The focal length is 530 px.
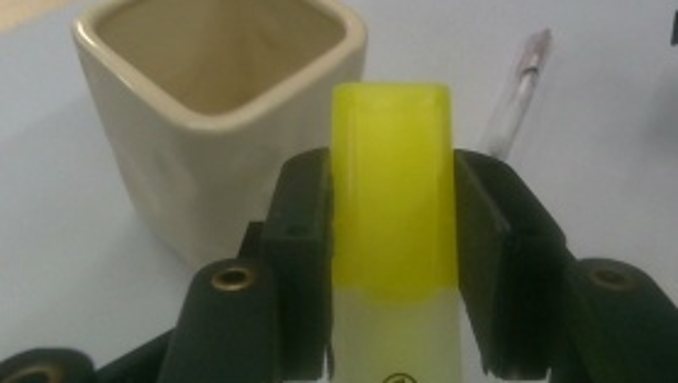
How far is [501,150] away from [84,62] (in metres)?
0.221

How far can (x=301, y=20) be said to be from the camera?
202 millimetres

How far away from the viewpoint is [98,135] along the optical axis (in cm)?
28.3

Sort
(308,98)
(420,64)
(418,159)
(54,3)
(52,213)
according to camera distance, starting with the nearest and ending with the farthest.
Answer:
(418,159), (308,98), (52,213), (420,64), (54,3)

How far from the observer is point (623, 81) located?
0.353 metres

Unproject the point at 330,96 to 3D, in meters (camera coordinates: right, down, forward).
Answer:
(-0.003, -0.032, 0.177)

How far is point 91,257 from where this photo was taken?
0.788 feet

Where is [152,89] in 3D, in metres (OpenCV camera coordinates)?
(-0.055, -0.030, 0.155)

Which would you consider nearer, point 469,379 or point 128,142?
point 128,142

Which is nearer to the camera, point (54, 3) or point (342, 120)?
point (342, 120)

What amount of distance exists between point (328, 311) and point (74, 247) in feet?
0.665

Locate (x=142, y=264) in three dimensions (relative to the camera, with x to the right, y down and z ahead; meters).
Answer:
(-0.088, 0.033, 0.241)

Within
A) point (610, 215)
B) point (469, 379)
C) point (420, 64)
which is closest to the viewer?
point (469, 379)

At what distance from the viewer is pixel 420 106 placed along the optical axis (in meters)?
0.089

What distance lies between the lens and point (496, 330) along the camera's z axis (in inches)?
2.97

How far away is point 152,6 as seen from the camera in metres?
0.193

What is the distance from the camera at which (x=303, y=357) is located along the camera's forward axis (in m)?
0.075

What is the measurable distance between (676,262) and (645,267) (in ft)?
0.062

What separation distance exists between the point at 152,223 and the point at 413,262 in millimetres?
174

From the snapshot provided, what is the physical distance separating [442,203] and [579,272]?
0.080 ft

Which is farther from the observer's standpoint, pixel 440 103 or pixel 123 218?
pixel 123 218

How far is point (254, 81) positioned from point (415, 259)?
0.616 ft

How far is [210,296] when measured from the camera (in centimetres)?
6.5
